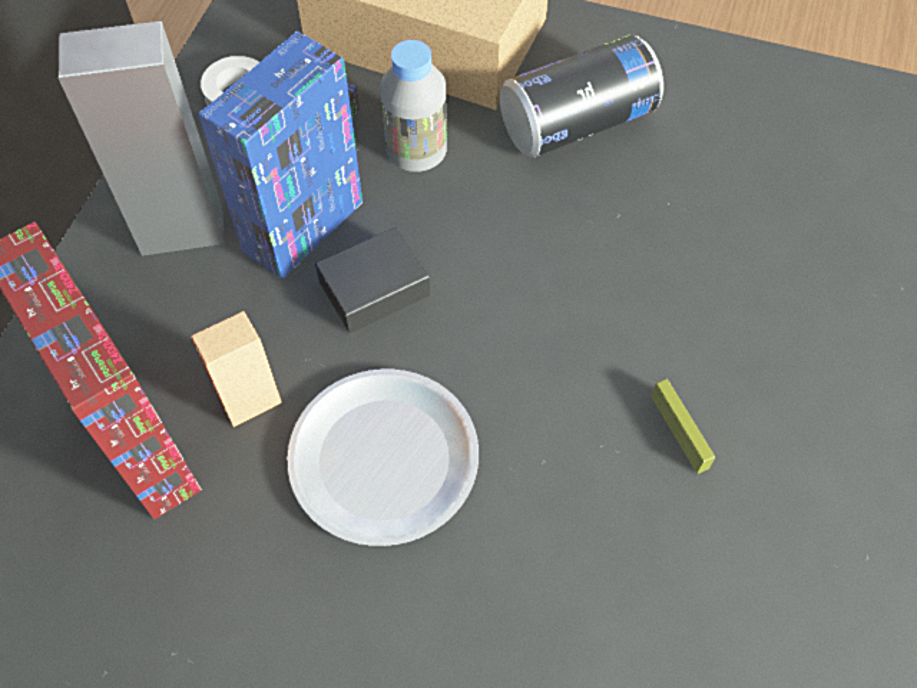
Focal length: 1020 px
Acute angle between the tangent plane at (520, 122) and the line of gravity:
0 degrees
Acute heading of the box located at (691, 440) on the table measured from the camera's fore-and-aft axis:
24 degrees
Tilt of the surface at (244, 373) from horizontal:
90 degrees
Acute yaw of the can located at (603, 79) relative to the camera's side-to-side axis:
26 degrees
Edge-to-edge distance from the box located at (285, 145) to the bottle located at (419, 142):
4.6 centimetres
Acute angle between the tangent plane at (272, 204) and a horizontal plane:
90 degrees
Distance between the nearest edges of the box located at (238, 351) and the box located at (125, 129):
12.7 centimetres
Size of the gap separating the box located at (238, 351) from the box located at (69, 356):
4.2 centimetres
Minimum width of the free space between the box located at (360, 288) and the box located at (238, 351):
7.0 centimetres
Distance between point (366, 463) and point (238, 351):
12.4 centimetres
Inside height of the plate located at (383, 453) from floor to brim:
0.9 centimetres
